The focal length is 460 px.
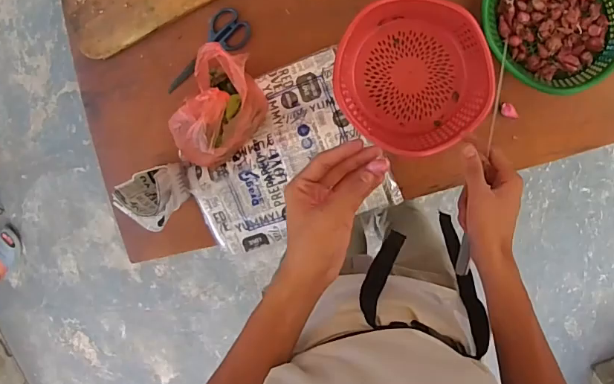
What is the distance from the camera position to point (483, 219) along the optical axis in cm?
44.1

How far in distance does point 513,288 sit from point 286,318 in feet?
0.766

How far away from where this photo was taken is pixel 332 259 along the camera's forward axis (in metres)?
0.432

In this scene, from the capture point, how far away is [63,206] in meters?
1.644

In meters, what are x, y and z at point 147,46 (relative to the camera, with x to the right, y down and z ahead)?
(-0.276, -0.242, 0.719)

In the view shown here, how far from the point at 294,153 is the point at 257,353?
33.4 centimetres

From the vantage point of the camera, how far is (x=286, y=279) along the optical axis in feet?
1.411

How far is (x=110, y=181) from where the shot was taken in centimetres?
78.1

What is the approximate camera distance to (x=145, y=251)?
0.795m

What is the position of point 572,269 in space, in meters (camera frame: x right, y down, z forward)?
(0.975, 0.302, 1.471)

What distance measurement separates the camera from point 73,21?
27.57 inches

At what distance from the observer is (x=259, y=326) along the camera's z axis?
437mm

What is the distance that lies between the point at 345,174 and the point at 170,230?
0.434 meters

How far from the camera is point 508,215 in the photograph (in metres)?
0.449

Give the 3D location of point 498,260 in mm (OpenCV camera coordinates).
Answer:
(195, 73, 436)
